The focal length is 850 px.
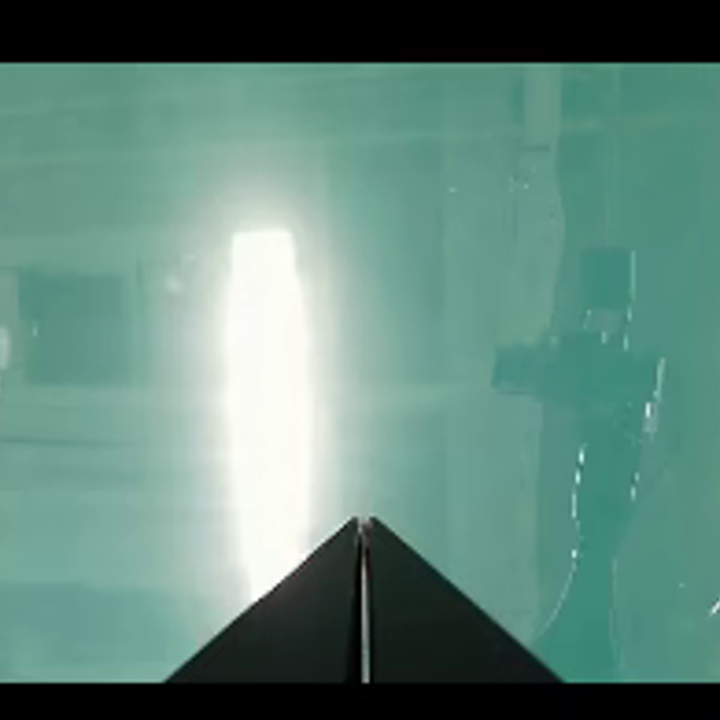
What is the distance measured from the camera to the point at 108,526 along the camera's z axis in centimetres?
43.2

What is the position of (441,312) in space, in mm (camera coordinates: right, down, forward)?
(38, -22, 399)

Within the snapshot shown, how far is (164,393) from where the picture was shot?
1.379ft

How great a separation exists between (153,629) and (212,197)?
0.224 metres

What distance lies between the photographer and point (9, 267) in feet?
1.401

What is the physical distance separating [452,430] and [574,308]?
0.079 metres

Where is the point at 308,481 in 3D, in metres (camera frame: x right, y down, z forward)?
(-0.026, 0.061, 0.420)

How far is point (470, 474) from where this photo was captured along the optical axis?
1.329 ft

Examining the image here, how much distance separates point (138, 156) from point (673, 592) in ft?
1.074

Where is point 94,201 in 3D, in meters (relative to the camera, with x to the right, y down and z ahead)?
(-0.131, -0.078, 0.419)

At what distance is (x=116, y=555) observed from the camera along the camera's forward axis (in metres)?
0.432

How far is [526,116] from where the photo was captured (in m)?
0.386

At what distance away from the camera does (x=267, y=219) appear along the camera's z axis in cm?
40.6

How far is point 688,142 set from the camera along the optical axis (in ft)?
1.237

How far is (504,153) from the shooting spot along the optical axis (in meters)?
0.388

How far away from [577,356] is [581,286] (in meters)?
0.032

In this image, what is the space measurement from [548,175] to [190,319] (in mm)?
181

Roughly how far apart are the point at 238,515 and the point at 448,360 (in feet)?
0.433
